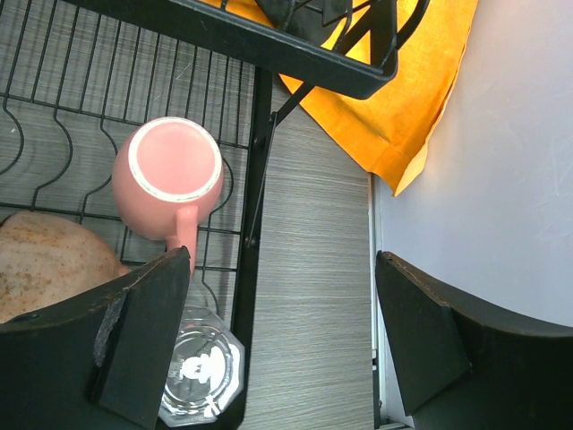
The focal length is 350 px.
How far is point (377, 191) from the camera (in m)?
0.449
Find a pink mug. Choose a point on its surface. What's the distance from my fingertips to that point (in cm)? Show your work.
Where the fingertips would meet: at (281, 257), depth ≈ 14.9 cm
Pink mug: at (167, 179), depth ≈ 22.0 cm
Forward = object depth − fingertip depth = 22.0 − 14.9 = 7.1 cm
Right of the fingertips ≈ -7.3 cm
Down from the fingertips ≈ -4.0 cm
Distance = √(forward² + right² + down²) = √(7.1² + (-7.3)² + (-4.0)²) = 10.9 cm
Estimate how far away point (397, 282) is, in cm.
11.9
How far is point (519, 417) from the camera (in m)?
0.061
